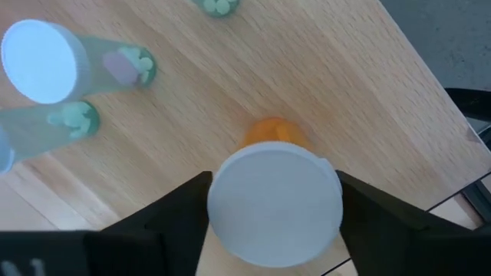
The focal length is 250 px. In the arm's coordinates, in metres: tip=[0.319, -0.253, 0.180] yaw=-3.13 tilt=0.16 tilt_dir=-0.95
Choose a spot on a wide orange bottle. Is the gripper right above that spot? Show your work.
Wide orange bottle: at (275, 203)
Going straight down, the gripper lands at: (272, 180)
Offset right in the picture ~ 0.001 m
Offset up in the picture ~ 0.003 m
Picture right, in the arm's axes = (cos(yaw), sin(yaw)) = (cos(-3.13), sin(-3.13)) = (-1.000, -0.012)
Picture up, in the arm's axes = (-sin(yaw), cos(yaw)) = (0.012, -1.000)
Move = offset right * picture right + offset up * picture up = 0.001 * (-1.000, -0.012) + 0.003 * (0.012, -1.000) = (-0.001, -0.003) m
New position = tip + move = (0.319, -0.253) + (-0.001, -0.003) = (0.318, -0.256) m
Distance to move = sqrt((-0.001)**2 + (-0.003)**2) = 0.003 m
Lined up (within 0.02 m)? 0.003 < 0.02, so yes
